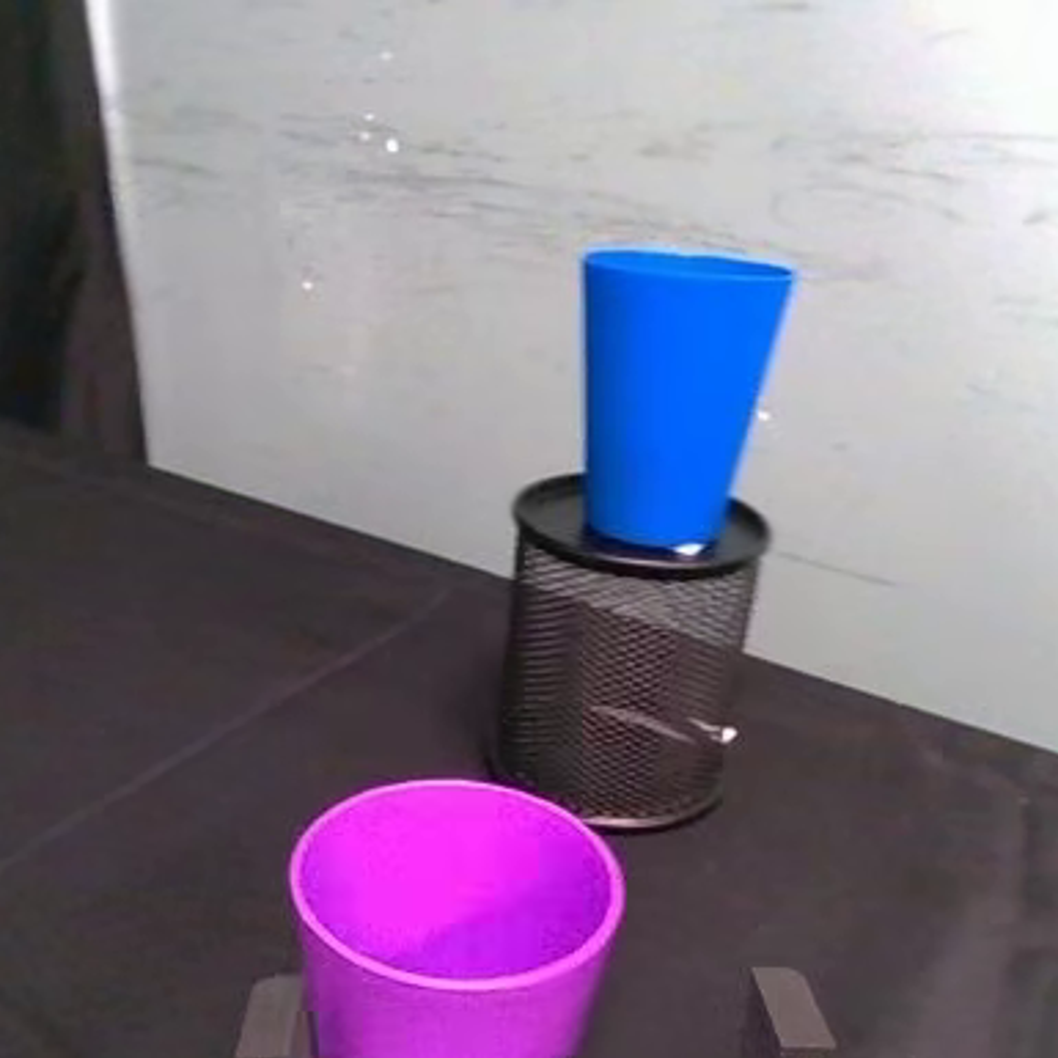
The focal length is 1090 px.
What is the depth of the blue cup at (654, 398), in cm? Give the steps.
True span ≈ 5.0 cm
Edges: (585, 394), (755, 406)
Apparent span = √((755 - 585)² + (406 - 394)²) = 170 px
Depth = focal length × true span / apparent span = 1090 × 5.0 / 170 = 32.1 cm
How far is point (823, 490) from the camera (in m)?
0.723
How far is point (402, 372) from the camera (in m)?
0.895
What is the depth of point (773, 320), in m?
0.307
